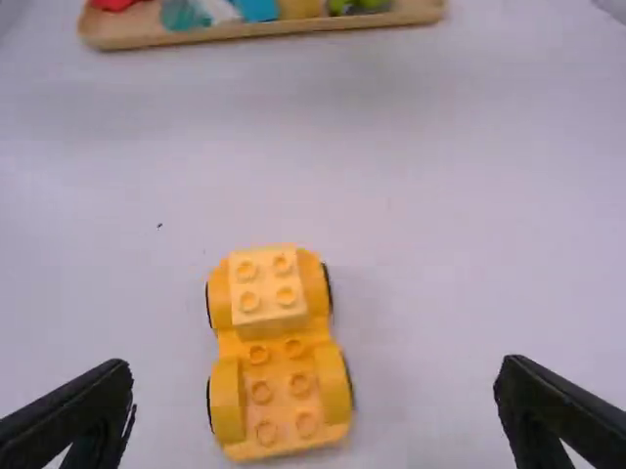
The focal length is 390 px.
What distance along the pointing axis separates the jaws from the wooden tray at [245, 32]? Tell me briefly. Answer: Close to 13.9 inches.
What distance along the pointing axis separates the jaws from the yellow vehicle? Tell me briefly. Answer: Close to 2.0 inches.
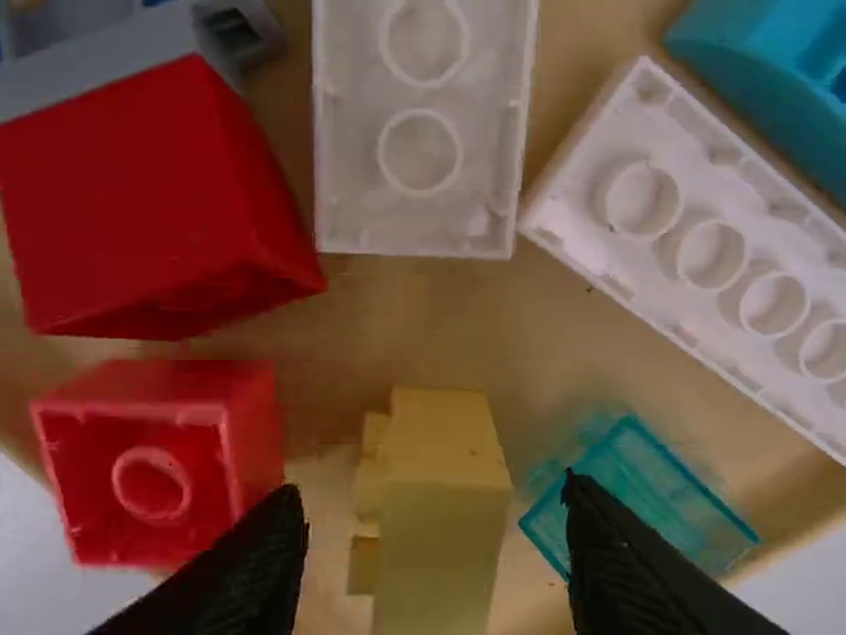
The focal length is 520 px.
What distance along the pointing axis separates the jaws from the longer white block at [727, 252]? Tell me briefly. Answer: Close to 0.5 inches.
